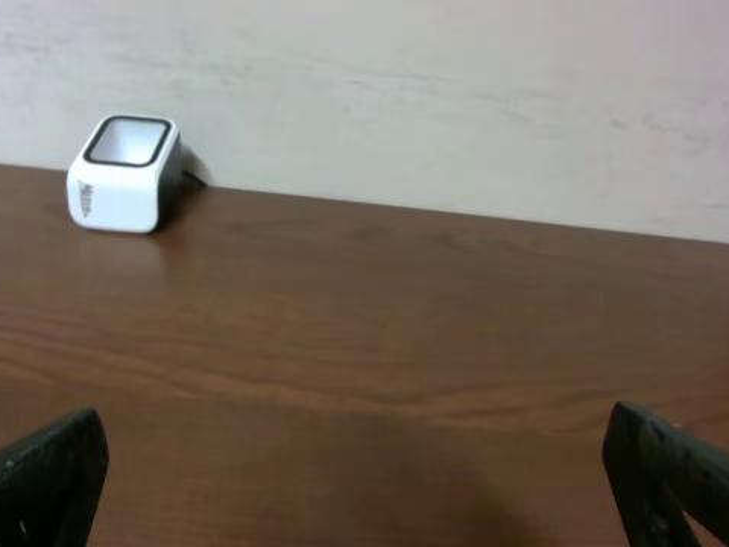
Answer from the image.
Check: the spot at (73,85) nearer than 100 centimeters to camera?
Yes
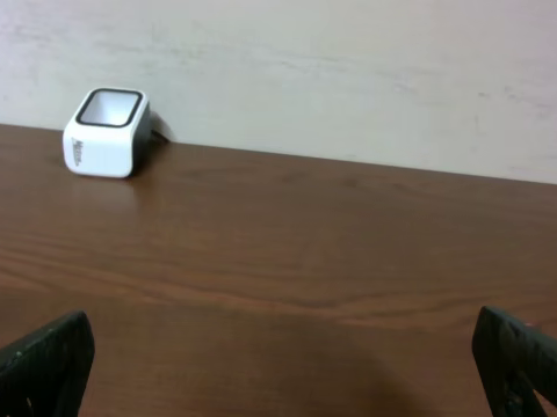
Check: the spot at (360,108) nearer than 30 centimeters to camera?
No
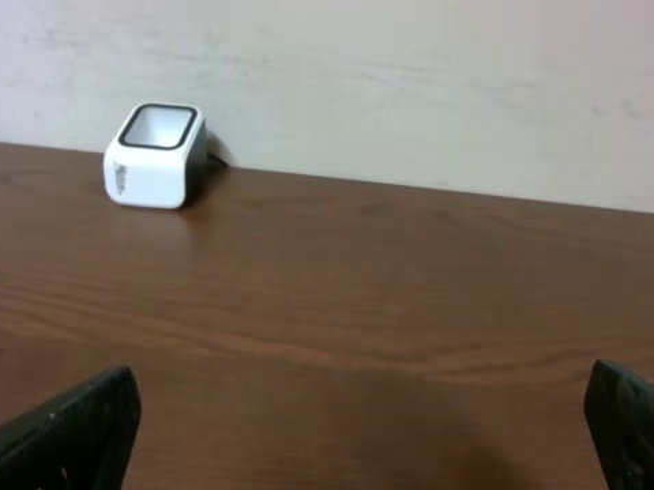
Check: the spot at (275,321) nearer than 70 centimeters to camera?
Yes
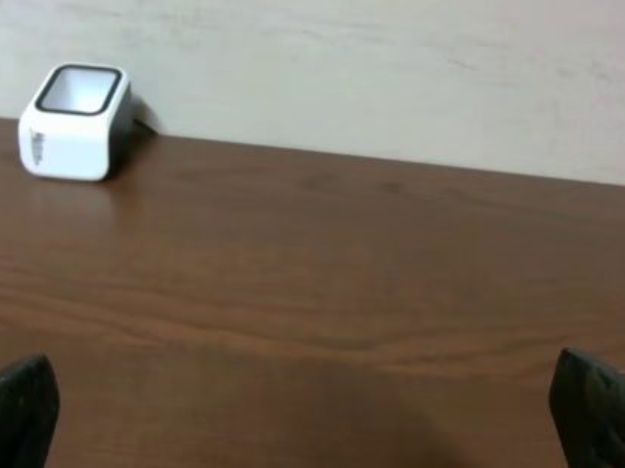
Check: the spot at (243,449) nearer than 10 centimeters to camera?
No
